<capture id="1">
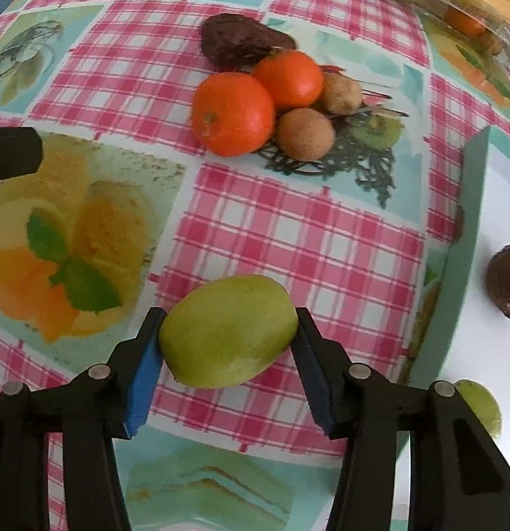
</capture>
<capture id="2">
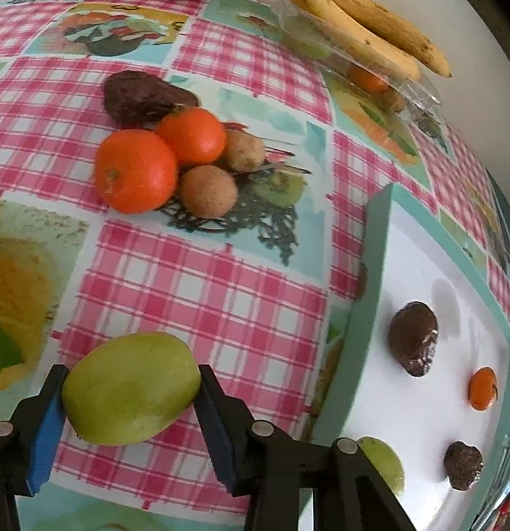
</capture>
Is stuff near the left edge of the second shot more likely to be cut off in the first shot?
no
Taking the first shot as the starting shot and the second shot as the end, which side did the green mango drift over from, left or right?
right
